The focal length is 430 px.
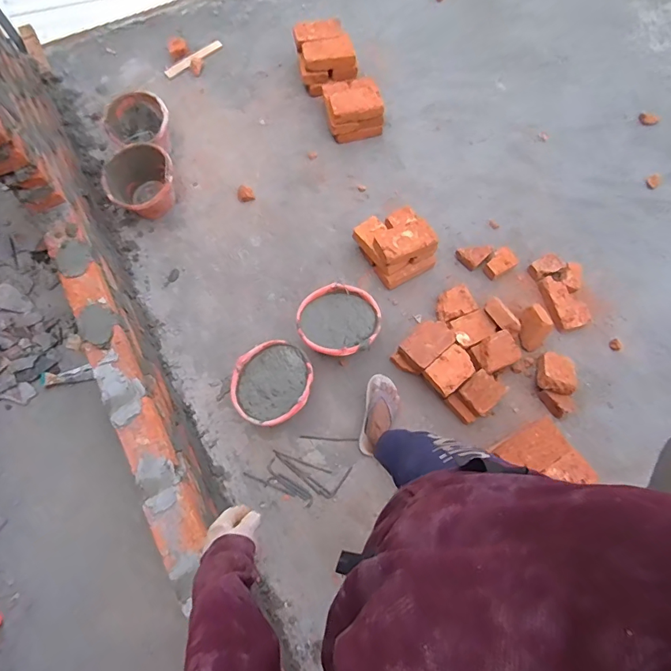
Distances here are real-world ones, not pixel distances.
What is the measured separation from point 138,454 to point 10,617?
65.6cm

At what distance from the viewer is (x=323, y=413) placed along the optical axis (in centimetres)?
138.4

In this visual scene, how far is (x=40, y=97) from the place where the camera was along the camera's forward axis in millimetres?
1568

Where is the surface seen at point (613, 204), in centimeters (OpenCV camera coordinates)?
(105.9, -49.7, 164.4)

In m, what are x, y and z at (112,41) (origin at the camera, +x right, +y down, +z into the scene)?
(-0.954, -1.257, 1.846)

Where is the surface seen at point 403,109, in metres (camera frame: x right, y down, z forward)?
(0.271, -0.894, 1.711)

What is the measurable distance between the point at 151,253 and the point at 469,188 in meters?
1.221

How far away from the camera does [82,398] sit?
1406 mm

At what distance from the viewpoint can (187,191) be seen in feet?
5.479

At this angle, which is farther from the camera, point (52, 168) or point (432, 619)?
point (52, 168)

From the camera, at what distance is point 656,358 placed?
1.469 m

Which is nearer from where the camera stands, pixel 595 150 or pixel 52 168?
pixel 52 168

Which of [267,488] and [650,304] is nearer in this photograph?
[267,488]

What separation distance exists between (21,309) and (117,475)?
2.187 ft

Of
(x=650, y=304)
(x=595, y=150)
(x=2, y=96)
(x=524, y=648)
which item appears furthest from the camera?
(x=595, y=150)

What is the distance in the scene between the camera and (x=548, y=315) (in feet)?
4.678

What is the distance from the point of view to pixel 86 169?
1.637 meters

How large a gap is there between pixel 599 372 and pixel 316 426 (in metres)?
0.967

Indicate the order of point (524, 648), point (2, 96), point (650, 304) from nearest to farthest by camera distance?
point (524, 648) < point (2, 96) < point (650, 304)

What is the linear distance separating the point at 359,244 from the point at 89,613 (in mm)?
1400

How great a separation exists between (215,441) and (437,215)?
44.66 inches

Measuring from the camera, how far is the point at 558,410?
4.560 feet

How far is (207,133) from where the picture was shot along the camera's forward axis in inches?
68.03
